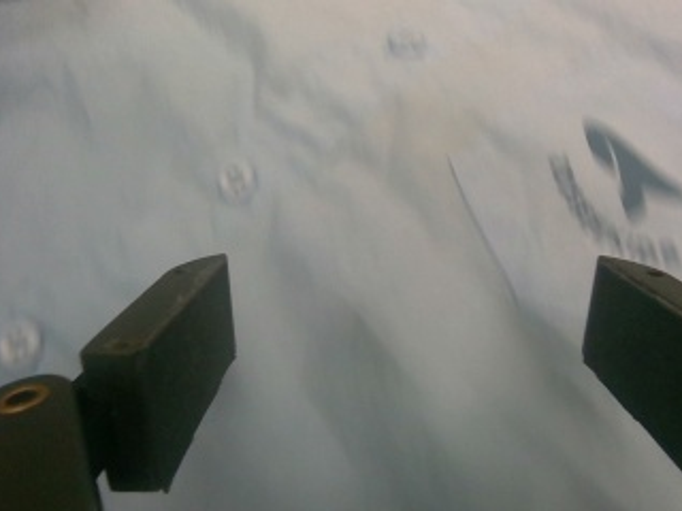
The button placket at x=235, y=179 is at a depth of 15.8 centimetres.
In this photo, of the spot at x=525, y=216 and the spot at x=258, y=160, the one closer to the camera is the spot at x=525, y=216.
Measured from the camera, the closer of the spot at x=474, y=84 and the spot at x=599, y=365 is the spot at x=599, y=365.
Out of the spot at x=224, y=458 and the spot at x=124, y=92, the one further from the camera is the spot at x=124, y=92.
